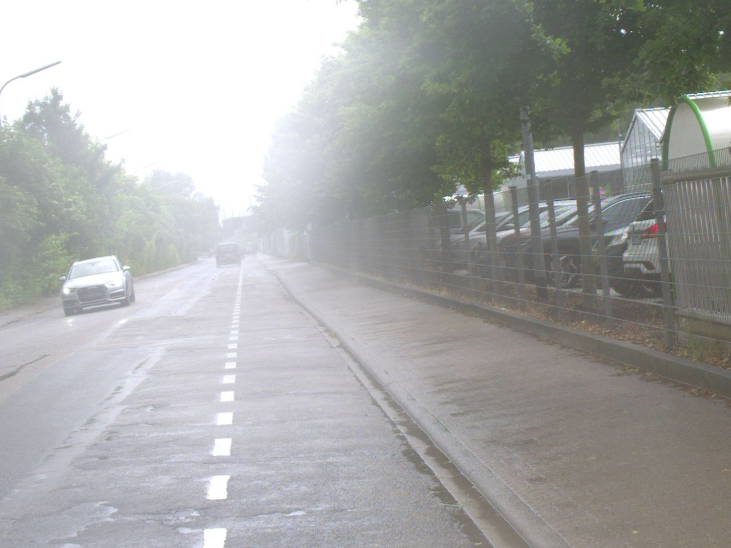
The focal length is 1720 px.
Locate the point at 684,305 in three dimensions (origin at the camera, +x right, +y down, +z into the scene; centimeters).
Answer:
(267, 27, 1450)

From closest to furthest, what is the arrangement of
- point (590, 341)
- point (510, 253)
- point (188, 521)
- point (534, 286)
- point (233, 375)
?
point (188, 521) → point (590, 341) → point (233, 375) → point (534, 286) → point (510, 253)

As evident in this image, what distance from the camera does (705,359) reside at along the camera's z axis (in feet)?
45.5

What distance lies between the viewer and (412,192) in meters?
44.1

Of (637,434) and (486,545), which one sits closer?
(486,545)

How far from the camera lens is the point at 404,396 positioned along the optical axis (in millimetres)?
15998

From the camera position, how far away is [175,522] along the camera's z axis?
9.50m

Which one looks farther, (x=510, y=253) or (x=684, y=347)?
(x=510, y=253)

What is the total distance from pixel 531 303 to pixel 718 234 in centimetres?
864

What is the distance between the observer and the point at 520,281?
23.2 m

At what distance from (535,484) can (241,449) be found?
135 inches

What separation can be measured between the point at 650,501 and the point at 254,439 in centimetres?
502

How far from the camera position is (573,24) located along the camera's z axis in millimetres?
20127

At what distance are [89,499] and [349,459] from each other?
2.06 metres

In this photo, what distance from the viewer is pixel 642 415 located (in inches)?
491

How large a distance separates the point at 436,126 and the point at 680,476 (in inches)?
704

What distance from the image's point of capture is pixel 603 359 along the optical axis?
1680 cm

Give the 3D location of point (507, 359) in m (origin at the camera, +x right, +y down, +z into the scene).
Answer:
(1.50, 0.89, 18.13)

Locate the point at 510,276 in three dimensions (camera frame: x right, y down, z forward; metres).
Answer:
(2.07, 0.03, 24.56)

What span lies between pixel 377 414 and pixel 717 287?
9.84 ft

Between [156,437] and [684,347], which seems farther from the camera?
[684,347]

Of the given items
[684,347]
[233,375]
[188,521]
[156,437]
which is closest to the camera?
[188,521]

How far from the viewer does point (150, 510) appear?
383 inches
